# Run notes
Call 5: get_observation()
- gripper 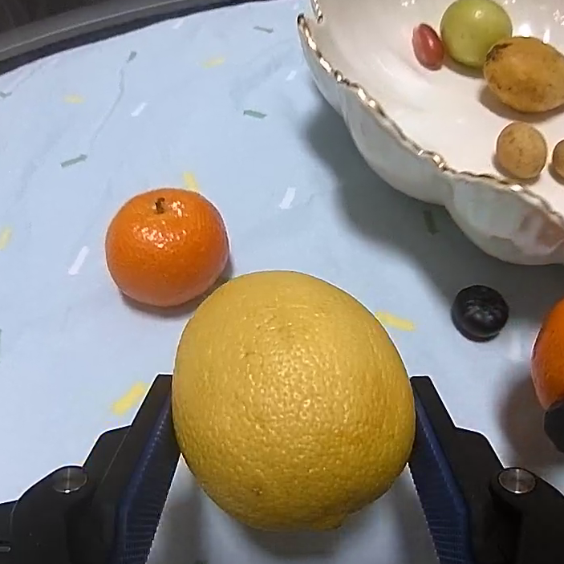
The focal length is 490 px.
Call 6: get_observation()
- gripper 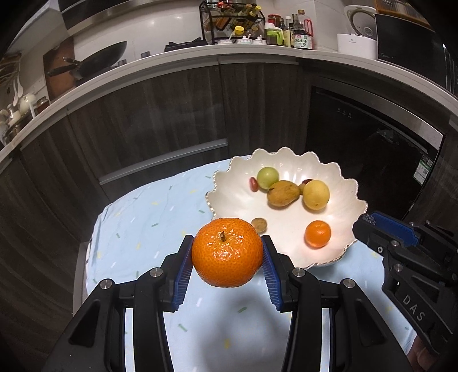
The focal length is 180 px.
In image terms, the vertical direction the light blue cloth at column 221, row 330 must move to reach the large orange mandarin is up.
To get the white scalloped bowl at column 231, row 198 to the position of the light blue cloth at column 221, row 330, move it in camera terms 1.6 centimeters to the left, 18.1 centimeters down and 15.6 centimeters back.
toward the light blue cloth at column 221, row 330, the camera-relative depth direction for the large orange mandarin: farther
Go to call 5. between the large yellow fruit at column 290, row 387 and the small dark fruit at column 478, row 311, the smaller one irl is the small dark fruit.
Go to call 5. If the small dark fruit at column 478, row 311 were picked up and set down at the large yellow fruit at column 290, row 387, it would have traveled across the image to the left.
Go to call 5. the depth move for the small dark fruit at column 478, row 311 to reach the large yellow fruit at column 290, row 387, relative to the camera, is closer
